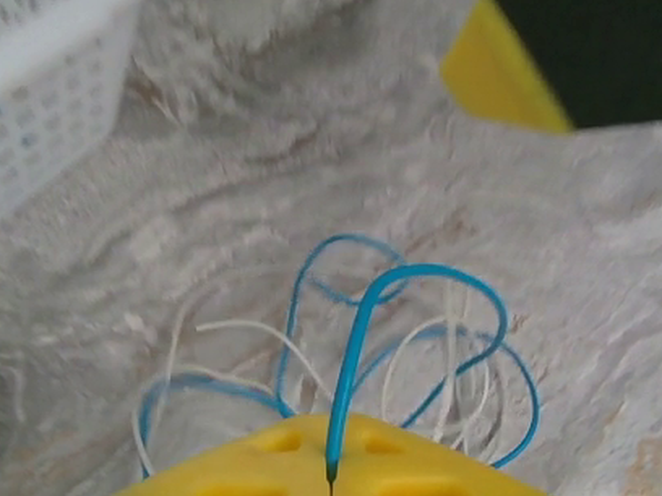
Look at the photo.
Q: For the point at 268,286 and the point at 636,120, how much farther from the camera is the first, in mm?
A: 129 mm
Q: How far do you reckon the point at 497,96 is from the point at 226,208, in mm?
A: 153 mm
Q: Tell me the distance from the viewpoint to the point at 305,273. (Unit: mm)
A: 257 mm
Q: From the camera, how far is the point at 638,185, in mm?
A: 298 mm
